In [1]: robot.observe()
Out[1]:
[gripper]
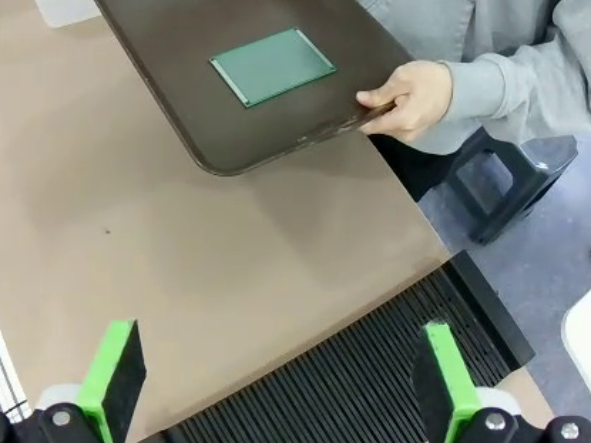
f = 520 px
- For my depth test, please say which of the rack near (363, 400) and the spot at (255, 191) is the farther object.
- Between the rack near (363, 400) and the spot at (255, 191), the more distant from the lens is the spot at (255, 191).
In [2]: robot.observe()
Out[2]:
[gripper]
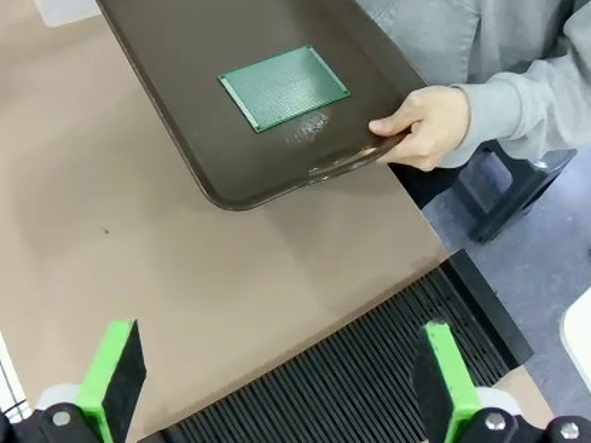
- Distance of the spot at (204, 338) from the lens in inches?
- Looking through the camera, the spot at (204, 338) is about 24.5 inches away.
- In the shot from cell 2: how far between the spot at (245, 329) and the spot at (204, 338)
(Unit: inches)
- The vector from the spot at (245, 329) to the spot at (204, 338) has a length of 2.1 inches.
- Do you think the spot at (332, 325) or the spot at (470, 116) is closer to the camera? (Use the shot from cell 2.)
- The nearer to the camera, of the spot at (332, 325) and the spot at (470, 116), is the spot at (470, 116).
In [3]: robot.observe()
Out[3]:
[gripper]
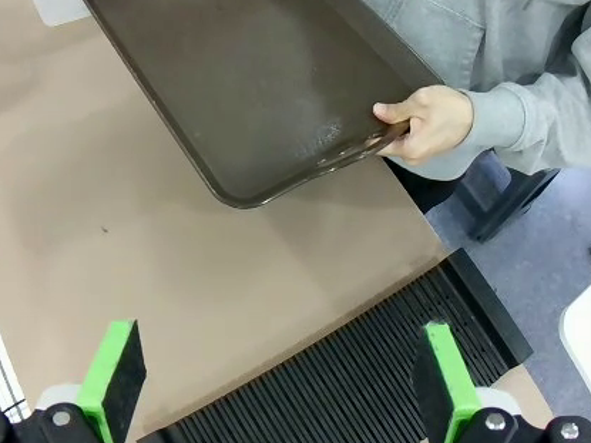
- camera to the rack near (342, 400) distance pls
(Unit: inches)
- The distance from the camera to the rack near (342, 400) is 23.7 inches.
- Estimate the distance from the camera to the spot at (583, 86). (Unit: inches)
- The z-distance from the camera to the spot at (583, 86) is 21.5 inches.
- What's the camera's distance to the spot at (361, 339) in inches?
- The spot at (361, 339) appears at a camera distance of 25.0 inches.
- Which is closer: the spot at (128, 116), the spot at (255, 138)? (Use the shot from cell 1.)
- Comparing the spot at (128, 116) with the spot at (255, 138), the nearer to the camera is the spot at (255, 138).
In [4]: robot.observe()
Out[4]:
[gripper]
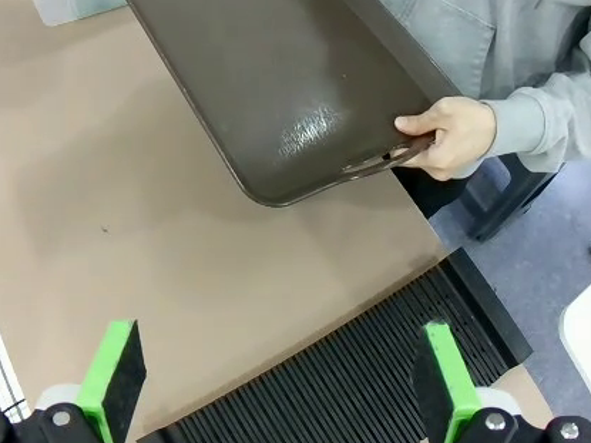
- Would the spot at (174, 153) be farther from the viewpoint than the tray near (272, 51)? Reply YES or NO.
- YES
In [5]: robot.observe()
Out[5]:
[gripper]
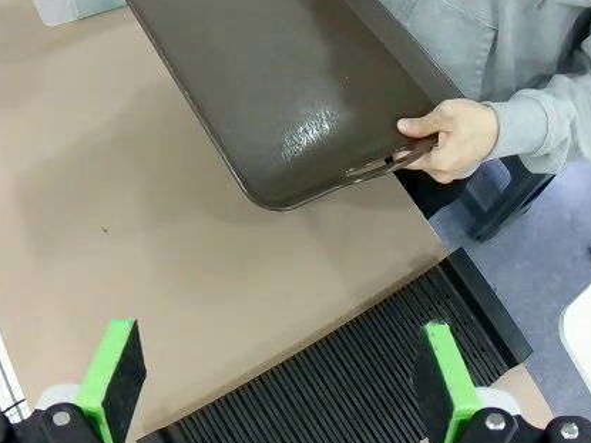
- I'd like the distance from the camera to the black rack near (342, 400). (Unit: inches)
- Looking through the camera, the black rack near (342, 400) is about 23.7 inches away.
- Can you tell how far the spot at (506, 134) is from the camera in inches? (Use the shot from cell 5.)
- Relative to the camera, the spot at (506, 134) sits at a depth of 21.2 inches.
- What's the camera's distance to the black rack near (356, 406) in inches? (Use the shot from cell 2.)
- The z-distance from the camera to the black rack near (356, 406) is 23.6 inches.
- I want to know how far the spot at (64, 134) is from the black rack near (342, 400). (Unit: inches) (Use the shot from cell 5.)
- From the spot at (64, 134) to the black rack near (342, 400) it is 21.2 inches.
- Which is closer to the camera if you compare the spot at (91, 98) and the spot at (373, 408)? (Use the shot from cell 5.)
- Looking at the spot at (91, 98) and the spot at (373, 408), what sits nearer the lens is the spot at (373, 408).
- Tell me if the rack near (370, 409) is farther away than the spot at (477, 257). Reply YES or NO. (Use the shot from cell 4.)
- NO
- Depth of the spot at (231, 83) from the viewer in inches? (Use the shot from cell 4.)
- The estimated depth of the spot at (231, 83) from the camera is 21.4 inches.
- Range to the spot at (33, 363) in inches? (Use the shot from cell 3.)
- Measured from the camera, the spot at (33, 363) is 22.5 inches away.
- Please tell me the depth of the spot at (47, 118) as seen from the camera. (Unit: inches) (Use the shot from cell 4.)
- Measured from the camera, the spot at (47, 118) is 28.0 inches away.
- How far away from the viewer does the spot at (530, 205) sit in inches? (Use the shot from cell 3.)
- Looking through the camera, the spot at (530, 205) is about 73.7 inches away.
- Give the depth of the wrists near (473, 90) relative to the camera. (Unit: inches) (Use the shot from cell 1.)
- The wrists near (473, 90) appear at a camera distance of 21.0 inches.
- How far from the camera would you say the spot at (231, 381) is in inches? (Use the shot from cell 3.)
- Relative to the camera, the spot at (231, 381) sits at a depth of 23.9 inches.
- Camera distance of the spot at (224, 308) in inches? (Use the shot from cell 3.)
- Along the camera's viewing axis, the spot at (224, 308) is 25.2 inches out.
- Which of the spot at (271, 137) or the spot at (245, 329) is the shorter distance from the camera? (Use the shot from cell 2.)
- Of the spot at (271, 137) and the spot at (245, 329), nearest the camera position is the spot at (271, 137).
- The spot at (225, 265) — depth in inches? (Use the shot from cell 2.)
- From where the picture was taken, the spot at (225, 265) is about 26.2 inches away.
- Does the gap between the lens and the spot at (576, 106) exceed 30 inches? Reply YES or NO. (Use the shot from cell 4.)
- NO
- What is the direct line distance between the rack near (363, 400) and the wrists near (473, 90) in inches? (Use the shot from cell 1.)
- The straight-line distance between the rack near (363, 400) and the wrists near (473, 90) is 15.2 inches.
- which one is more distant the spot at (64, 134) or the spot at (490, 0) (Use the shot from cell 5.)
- Between the spot at (64, 134) and the spot at (490, 0), the one lying at greater depth is the spot at (64, 134).
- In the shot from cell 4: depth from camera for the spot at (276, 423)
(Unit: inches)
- The spot at (276, 423) sits 22.8 inches from the camera.
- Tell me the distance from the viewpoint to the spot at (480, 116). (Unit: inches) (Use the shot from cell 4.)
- Seen from the camera, the spot at (480, 116) lies at a depth of 21.1 inches.
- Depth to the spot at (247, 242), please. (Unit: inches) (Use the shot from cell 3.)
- Measured from the camera, the spot at (247, 242) is 26.8 inches away.
